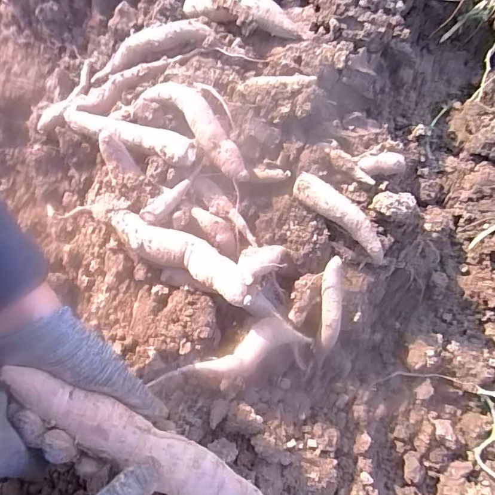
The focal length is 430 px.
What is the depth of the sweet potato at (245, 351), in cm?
48.0
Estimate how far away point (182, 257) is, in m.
0.462
